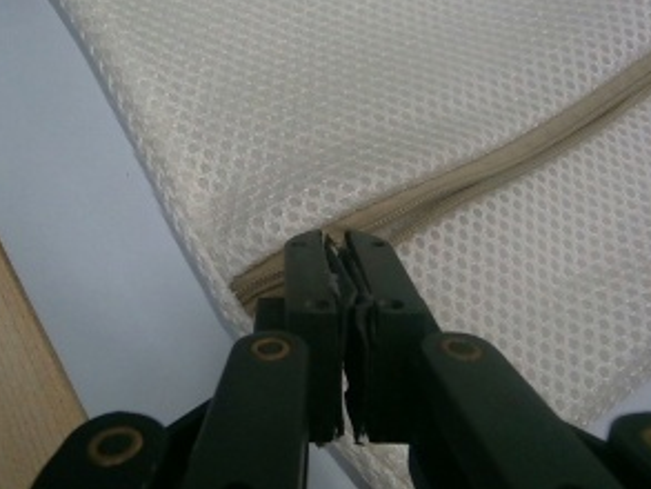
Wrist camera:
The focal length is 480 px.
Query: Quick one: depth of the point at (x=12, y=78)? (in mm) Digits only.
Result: 131
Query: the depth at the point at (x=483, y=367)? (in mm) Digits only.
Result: 66
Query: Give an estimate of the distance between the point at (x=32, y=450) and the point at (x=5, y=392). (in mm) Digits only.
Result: 17
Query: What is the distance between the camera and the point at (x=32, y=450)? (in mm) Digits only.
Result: 119
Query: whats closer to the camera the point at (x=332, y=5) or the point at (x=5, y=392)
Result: point at (x=5, y=392)
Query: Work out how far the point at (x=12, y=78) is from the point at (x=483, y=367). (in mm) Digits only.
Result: 143
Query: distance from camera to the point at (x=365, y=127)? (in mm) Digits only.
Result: 125
